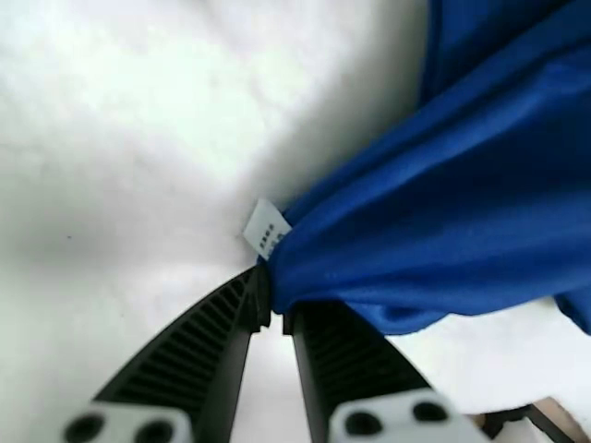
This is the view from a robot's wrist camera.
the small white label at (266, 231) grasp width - 0.4 inches.
